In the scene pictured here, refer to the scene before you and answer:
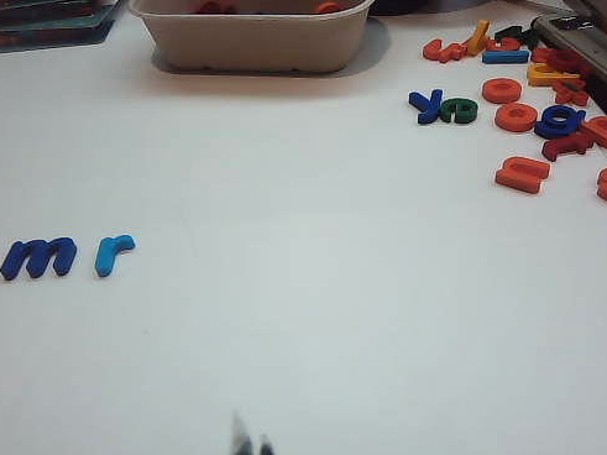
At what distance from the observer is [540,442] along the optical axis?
7.77 inches

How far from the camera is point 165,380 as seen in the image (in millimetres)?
231

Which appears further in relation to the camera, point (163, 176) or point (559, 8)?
point (559, 8)

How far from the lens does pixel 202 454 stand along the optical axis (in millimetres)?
204

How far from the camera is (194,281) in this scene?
0.894 ft

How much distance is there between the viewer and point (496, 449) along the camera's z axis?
19.7 centimetres

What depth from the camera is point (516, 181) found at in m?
0.303

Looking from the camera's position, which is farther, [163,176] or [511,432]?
[163,176]

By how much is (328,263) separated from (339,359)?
5.6cm

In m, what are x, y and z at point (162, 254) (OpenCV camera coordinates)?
(-0.072, 0.014, 0.289)

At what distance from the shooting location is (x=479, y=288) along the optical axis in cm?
25.4

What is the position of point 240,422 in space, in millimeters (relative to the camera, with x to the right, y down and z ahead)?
(-24, 74, 213)

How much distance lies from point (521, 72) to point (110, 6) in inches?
14.40

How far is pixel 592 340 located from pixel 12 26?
519 mm

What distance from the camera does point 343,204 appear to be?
307 mm

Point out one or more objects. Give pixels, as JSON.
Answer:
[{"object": "beige bowl", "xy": [258, 14]}]

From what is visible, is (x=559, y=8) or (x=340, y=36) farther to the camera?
(x=559, y=8)

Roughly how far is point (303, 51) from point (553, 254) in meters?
0.229
